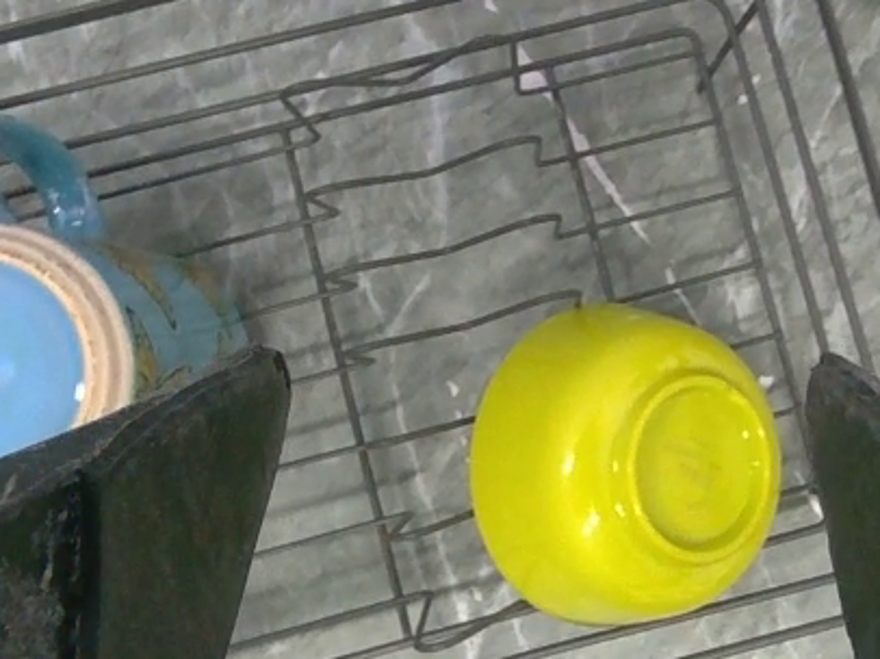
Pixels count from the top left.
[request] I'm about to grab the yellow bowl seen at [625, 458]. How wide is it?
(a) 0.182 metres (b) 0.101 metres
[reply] b
